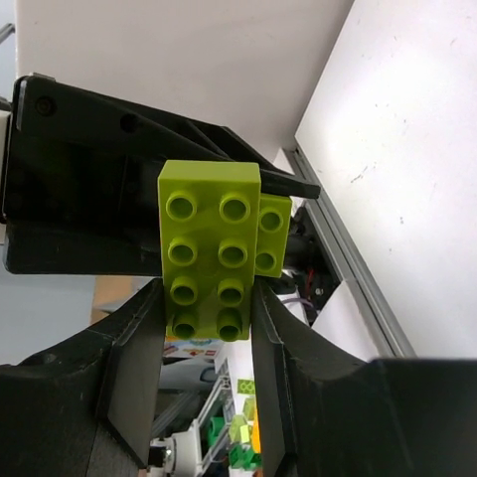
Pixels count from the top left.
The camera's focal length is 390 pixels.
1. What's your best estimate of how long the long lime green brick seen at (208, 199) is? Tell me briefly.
Probably 6.4 centimeters.
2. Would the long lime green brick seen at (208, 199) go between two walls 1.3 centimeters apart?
No.
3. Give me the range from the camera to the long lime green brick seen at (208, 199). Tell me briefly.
Maybe 12.0 centimeters.
